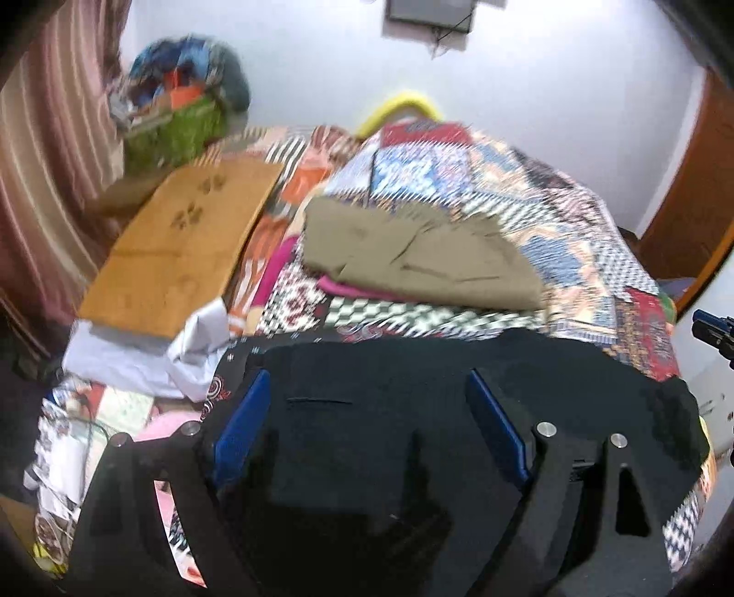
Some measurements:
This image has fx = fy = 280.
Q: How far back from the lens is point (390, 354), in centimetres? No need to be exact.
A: ~21 centimetres
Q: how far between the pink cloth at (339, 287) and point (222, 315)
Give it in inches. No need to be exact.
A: ~6 inches
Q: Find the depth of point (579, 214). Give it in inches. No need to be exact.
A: ~19 inches
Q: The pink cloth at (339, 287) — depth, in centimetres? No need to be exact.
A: ~34 centimetres
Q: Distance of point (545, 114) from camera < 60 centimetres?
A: Nope
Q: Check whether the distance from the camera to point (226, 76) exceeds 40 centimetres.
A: Yep
